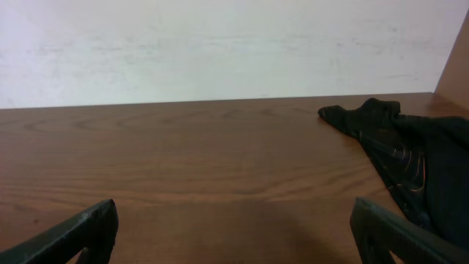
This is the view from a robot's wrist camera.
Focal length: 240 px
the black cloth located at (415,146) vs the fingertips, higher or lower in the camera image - Higher
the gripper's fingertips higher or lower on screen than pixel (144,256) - Higher
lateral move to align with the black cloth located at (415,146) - Right: 31.4cm
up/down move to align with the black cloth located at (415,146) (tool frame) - Down: 12.1cm
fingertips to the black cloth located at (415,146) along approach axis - 28.8cm
